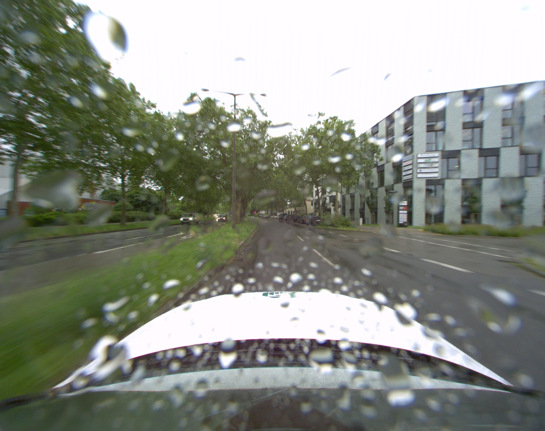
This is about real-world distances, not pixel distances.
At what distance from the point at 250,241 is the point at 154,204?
142 feet

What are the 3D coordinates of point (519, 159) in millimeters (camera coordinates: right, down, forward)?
(34882, -7717, 29255)

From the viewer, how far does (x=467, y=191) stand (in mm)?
29575

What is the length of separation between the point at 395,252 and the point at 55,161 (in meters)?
29.2

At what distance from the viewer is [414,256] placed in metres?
7.59

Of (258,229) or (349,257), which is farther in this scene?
(258,229)

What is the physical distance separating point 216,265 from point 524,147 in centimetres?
3862

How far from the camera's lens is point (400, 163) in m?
30.9

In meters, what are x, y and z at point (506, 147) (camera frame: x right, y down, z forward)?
(28.71, -8.19, 25.42)

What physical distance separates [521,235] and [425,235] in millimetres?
7938

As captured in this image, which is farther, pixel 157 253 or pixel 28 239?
pixel 28 239

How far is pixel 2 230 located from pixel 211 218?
5635 cm

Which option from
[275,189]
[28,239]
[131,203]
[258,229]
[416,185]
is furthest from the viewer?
[275,189]

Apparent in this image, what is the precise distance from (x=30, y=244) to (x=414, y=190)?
3670 cm

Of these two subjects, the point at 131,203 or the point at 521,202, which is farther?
the point at 131,203

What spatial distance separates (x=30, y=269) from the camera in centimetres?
566

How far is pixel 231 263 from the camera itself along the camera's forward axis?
7245mm

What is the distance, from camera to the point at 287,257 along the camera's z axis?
7.34 m

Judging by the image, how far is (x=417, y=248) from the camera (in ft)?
30.7

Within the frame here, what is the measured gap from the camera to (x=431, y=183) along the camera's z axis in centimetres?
2748

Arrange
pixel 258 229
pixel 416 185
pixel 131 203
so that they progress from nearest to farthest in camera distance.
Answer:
pixel 258 229 → pixel 416 185 → pixel 131 203

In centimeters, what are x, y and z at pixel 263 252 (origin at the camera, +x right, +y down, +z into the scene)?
(-51, 155, 833)

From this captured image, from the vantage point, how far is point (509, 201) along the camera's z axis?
23.0 meters
